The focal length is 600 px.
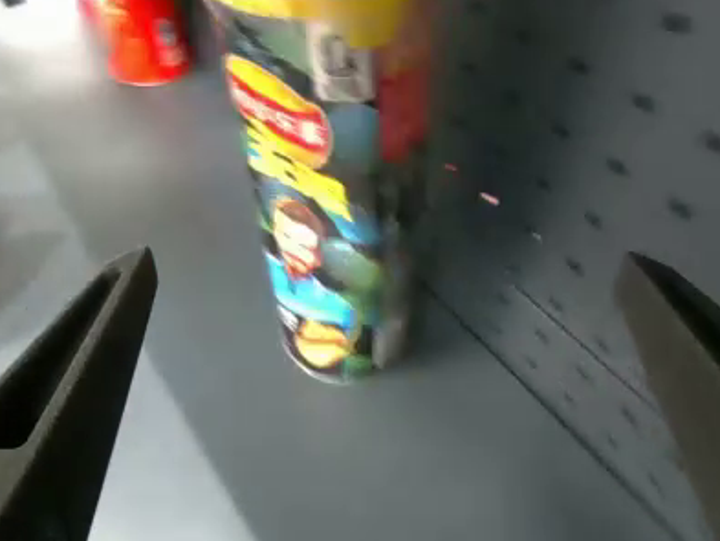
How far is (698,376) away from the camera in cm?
9.3

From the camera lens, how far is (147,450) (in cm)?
28.5

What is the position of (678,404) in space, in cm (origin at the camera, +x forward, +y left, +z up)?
(9.9, -5.3, -2.2)

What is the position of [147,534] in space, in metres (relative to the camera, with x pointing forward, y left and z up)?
(0.260, 0.096, -0.119)

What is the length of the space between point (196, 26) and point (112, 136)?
12.7 centimetres

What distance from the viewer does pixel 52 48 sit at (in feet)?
1.71

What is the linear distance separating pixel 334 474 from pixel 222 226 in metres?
0.18

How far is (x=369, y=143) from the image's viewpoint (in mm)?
203

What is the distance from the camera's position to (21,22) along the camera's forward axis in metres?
0.55

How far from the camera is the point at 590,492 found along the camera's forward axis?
276mm

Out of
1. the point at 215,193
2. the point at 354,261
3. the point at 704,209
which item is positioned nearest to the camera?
the point at 704,209

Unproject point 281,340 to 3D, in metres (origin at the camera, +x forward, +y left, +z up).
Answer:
(0.328, 0.044, -0.039)

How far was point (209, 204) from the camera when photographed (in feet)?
1.29

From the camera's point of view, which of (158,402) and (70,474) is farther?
(158,402)

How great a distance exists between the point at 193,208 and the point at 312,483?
20.2 centimetres

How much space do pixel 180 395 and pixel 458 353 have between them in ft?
0.49

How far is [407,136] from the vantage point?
0.21 meters

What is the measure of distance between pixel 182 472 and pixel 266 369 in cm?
6.7

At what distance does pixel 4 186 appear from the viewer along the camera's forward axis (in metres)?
0.40

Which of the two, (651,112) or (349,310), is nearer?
(651,112)

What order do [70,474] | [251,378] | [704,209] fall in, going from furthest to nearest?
1. [251,378]
2. [704,209]
3. [70,474]

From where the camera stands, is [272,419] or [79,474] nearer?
[79,474]
